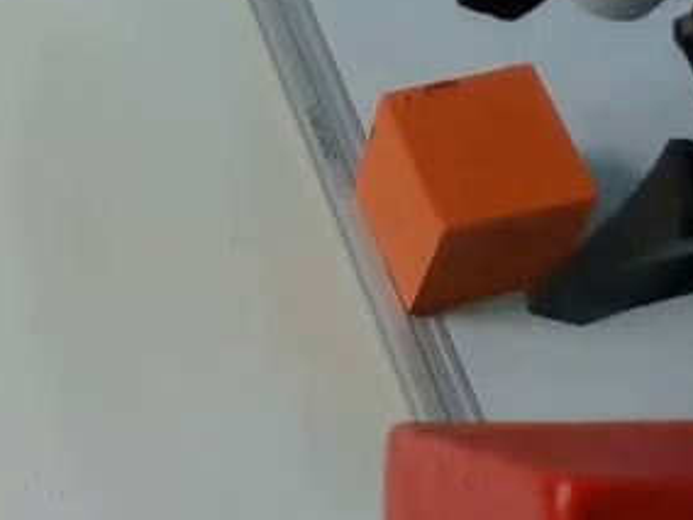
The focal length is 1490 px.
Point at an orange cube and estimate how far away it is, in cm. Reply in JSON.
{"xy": [477, 189], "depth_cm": 42.1}
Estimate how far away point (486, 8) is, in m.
0.433
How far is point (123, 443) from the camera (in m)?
0.435
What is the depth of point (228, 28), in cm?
51.8
